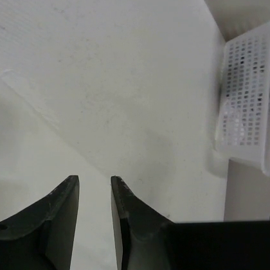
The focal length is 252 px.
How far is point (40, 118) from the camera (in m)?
0.21
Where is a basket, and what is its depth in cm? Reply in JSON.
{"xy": [251, 105], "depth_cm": 53.2}
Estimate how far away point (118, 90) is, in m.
0.29
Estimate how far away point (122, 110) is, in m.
0.30
